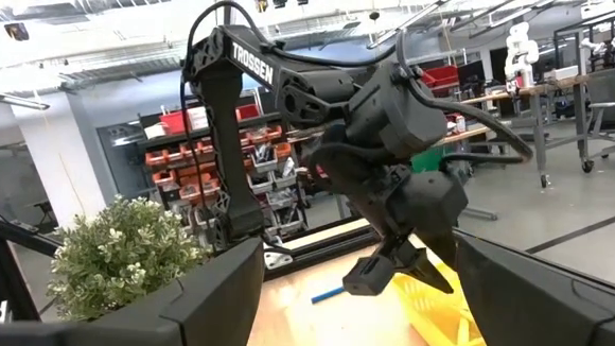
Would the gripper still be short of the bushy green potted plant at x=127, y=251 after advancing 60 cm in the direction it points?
No
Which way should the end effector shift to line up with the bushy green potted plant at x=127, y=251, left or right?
Left, I think.
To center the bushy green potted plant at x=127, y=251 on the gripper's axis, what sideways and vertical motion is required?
It's 26.4 cm left and 16.6 cm down.
